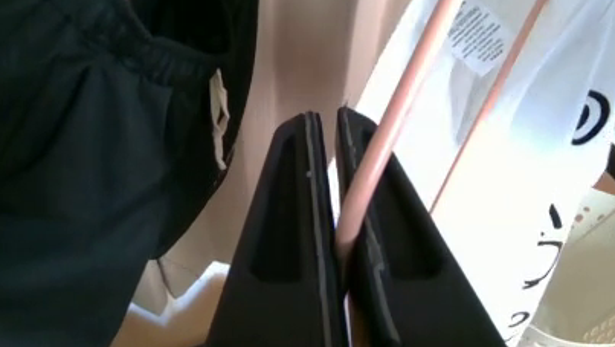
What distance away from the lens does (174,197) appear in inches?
18.16

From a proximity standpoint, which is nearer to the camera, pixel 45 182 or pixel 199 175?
pixel 45 182

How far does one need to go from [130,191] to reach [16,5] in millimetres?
165

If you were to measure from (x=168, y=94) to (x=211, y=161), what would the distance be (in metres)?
0.15

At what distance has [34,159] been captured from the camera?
30.3 cm

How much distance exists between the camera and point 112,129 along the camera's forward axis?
1.134 ft

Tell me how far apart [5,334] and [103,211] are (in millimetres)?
108

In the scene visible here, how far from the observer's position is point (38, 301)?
0.36 metres

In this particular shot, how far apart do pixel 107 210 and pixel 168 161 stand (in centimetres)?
6.9

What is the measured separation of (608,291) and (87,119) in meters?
1.16

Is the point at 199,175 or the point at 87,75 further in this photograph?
the point at 199,175

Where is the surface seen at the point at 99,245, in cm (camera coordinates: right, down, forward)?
(-16.5, 5.7, 38.6)

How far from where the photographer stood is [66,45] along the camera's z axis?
0.976 ft

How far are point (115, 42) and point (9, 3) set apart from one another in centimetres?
7.1

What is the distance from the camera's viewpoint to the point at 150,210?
1.402 ft

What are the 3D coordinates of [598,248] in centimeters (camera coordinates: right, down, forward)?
(65.0, 16.7, 112.5)

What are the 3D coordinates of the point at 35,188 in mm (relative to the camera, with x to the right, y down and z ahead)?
(-177, 10, 312)

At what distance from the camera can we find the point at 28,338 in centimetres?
36.7

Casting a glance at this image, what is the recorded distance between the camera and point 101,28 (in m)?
0.31

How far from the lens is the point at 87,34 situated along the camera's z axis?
0.31m
